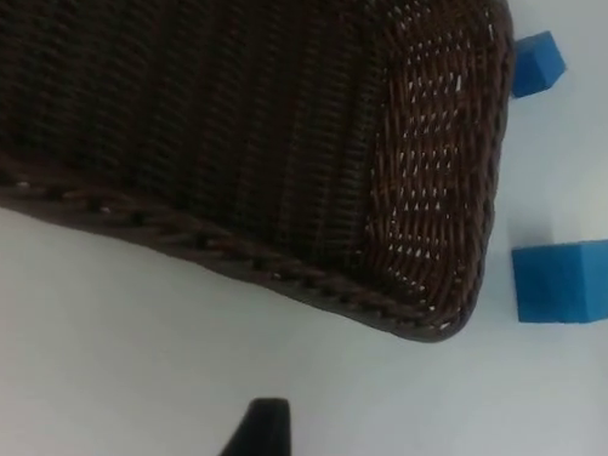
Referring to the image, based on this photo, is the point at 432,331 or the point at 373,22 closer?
the point at 432,331

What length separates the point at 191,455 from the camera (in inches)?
12.83

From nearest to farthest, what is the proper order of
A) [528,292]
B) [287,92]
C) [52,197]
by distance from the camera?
[52,197], [287,92], [528,292]

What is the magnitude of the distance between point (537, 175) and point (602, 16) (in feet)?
0.551

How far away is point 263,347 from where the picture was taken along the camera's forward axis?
1.170 ft

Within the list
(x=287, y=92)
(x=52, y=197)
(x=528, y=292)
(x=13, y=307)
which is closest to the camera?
(x=52, y=197)

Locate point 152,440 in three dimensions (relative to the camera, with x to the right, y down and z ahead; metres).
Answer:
(-0.064, 0.090, 0.315)

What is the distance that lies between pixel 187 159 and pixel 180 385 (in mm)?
100

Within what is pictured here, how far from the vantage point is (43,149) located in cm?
29.6

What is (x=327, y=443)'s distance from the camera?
0.375 metres

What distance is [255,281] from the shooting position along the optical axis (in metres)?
0.282

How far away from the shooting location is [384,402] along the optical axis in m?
0.403

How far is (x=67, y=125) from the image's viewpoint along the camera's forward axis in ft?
0.994

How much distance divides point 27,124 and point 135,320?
90 mm

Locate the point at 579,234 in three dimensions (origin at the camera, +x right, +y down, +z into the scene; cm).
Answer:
(19.9, 0.5, 53.9)

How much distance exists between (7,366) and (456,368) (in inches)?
10.24

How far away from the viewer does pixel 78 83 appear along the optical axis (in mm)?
308

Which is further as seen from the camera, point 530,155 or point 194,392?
point 530,155

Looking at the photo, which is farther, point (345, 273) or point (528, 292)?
point (528, 292)

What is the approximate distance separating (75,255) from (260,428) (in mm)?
192

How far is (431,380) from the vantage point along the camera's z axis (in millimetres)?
428

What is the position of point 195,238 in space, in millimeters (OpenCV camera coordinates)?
(-38, 4, 265)
